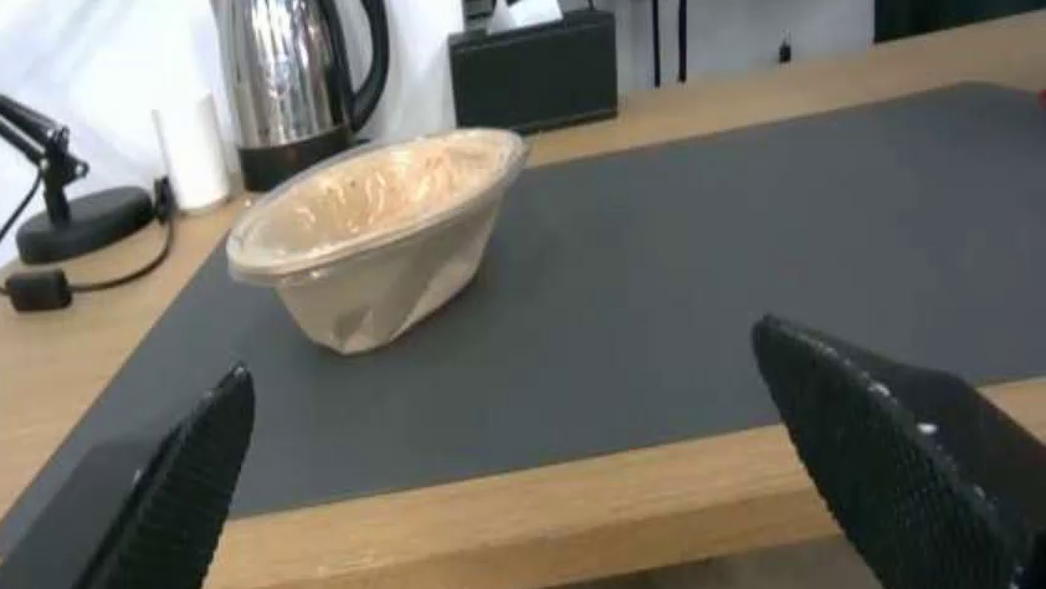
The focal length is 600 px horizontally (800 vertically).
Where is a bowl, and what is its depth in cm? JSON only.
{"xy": [373, 237], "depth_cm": 30.7}
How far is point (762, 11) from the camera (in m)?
2.704
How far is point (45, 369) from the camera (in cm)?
43.7
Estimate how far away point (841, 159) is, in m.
0.495
